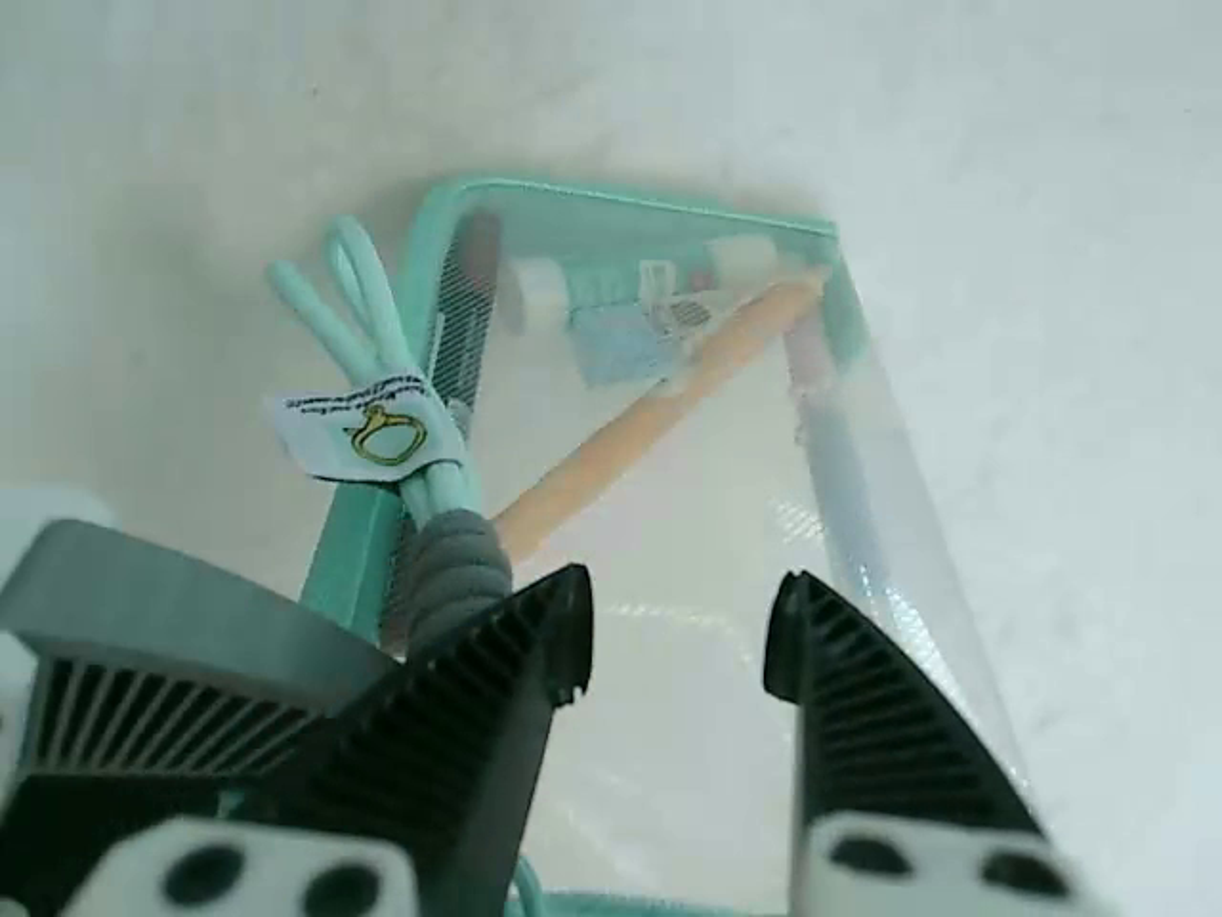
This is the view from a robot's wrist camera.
Looking through the camera, the white paper tag @ (384, 430) is about 15.2cm away.
The estimated length of the white paper tag @ (384, 430) is 2.8cm.
